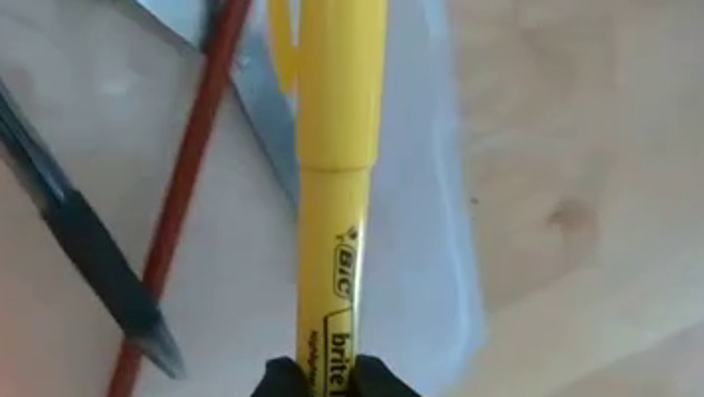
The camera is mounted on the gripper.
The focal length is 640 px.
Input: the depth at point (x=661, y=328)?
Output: ~29.0 cm
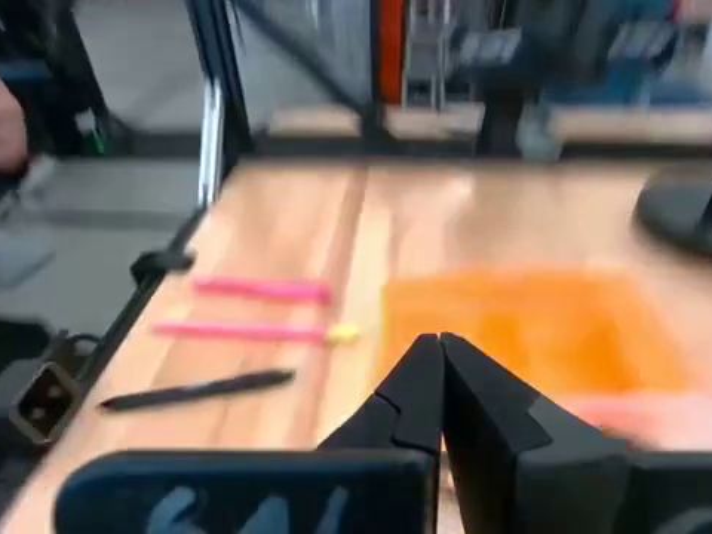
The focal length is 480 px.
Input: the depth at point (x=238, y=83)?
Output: ~62.1 cm
